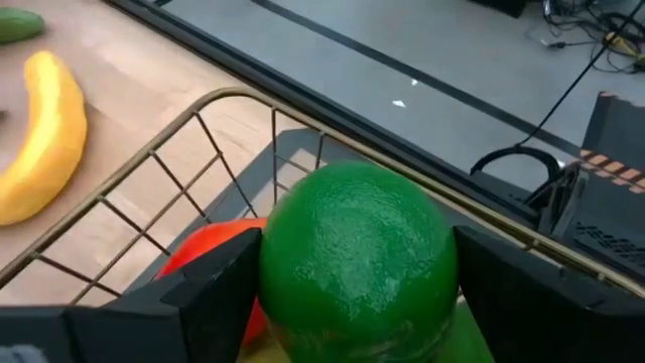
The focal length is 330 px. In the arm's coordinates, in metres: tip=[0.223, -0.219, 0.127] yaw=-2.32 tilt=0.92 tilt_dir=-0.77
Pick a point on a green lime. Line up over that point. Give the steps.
Green lime: at (355, 256)
Where the gripper would land: (355, 238)
Gap right in the image ≈ -0.004 m
Gap up in the image ≈ -0.015 m
Image right, in the arm's axes = (cos(yaw), sin(yaw)) = (cos(-2.32), sin(-2.32)) = (-0.681, -0.732)
Image up, in the arm's axes = (-sin(yaw), cos(yaw)) = (0.732, -0.681)
Move = gap right × image right + gap up × image up = -0.004 × (-0.681, -0.732) + (-0.015) × (0.732, -0.681) = (-0.008, 0.013) m
Target = tip + move = (0.223, -0.219) + (-0.008, 0.013) = (0.215, -0.206) m
Length of the move = √((-0.008)² + 0.013²) = 0.015 m
Lined up before the move (within 0.02 m)? 0.015 < 0.02, so yes
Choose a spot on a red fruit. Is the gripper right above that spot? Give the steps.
Red fruit: at (210, 237)
Where the gripper would land: (355, 238)
Gap right in the image ≈ -0.065 m
Gap up in the image ≈ 0.019 m
Image right, in the arm's axes = (cos(yaw), sin(yaw)) = (cos(-2.32), sin(-2.32)) = (-0.681, -0.732)
Image up, in the arm's axes = (-sin(yaw), cos(yaw)) = (0.732, -0.681)
Move = gap right × image right + gap up × image up = -0.065 × (-0.681, -0.732) + 0.019 × (0.732, -0.681) = (0.058, 0.035) m
Target = tip + move = (0.223, -0.219) + (0.058, 0.035) = (0.281, -0.184) m
Length of the move = √(0.058² + 0.035²) = 0.068 m
Lined up (within 0.02 m)? 0.068 ≥ 0.02, so no
